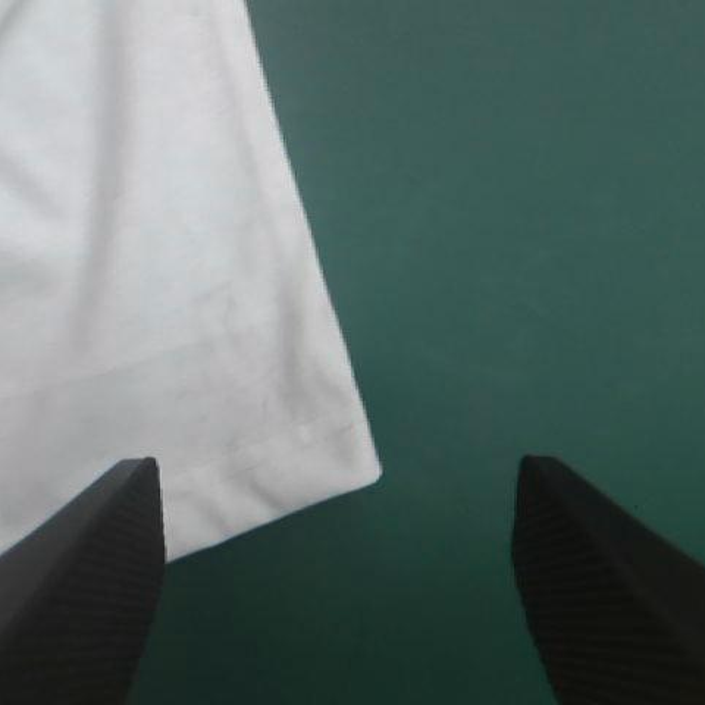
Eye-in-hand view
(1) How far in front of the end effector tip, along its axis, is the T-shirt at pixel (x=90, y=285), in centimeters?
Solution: 8.3
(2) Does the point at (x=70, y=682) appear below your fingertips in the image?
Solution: yes
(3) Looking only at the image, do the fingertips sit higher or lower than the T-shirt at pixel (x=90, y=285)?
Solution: lower
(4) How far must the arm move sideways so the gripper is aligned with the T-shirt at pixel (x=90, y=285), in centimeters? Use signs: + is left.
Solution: 6.5
